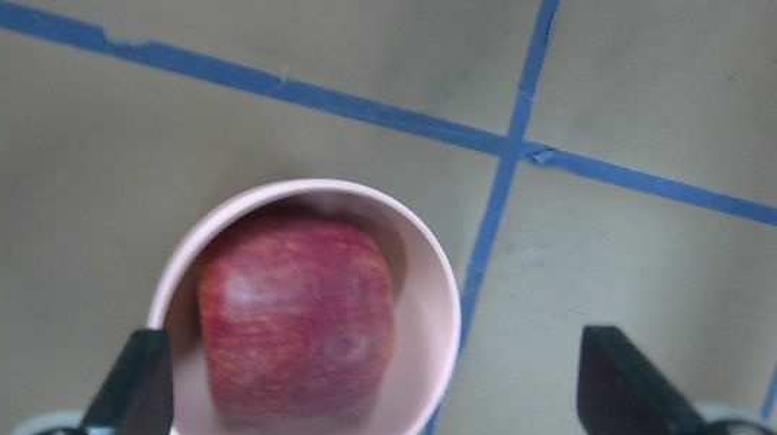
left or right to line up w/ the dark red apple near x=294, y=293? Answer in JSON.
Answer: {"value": "left"}
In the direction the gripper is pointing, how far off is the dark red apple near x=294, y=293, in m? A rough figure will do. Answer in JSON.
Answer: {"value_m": 0.07}
